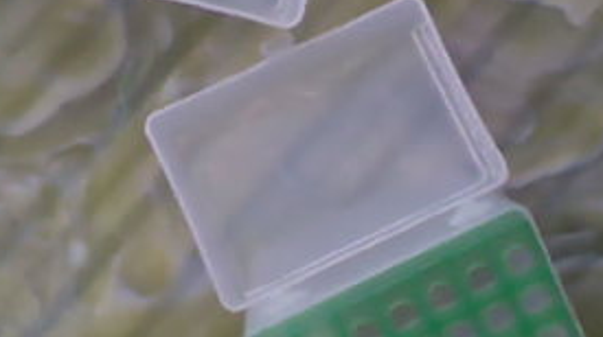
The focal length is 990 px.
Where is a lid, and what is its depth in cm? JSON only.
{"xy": [332, 147], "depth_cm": 51.4}
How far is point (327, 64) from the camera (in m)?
0.503
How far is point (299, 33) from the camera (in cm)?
50.5
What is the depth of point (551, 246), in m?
0.536
